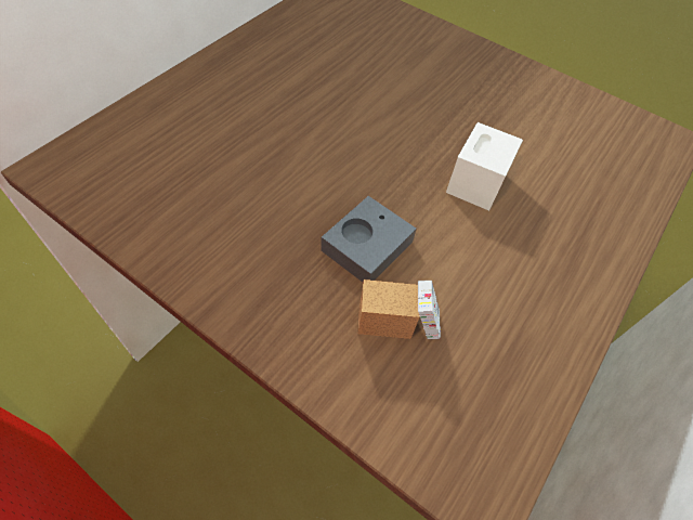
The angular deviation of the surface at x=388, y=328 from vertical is 0 degrees.
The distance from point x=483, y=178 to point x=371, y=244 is 7.7 inches.
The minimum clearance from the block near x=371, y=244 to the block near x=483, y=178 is 4.4 inches.
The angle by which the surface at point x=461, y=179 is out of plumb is 0 degrees.
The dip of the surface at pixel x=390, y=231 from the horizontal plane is 0 degrees.
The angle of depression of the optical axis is 56 degrees.
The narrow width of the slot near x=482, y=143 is 0.7 inches.
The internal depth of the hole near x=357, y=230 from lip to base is 0.5 inches.
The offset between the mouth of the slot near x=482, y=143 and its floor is 0.3 inches.
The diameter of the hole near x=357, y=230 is 1.7 inches.
